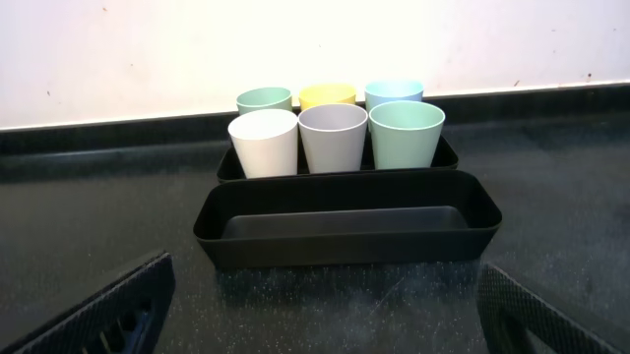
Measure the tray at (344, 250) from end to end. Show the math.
True size ≈ 26.8 cm
Edges: (195, 222), (500, 213)
Apparent size = sqrt((500 - 195)^2 + (222 - 213)^2) = 305 px
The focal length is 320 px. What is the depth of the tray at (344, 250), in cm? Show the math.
Distance from the camera = focal length * true size / apparent size = 320 * 26.8 / 305 = 28.1 cm
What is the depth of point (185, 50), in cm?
45.3
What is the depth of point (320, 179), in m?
0.329
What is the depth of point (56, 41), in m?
0.451
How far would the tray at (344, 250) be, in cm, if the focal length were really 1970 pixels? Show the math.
Distance from the camera = focal length * true size / apparent size = 1970 * 26.8 / 305 = 173.1 cm
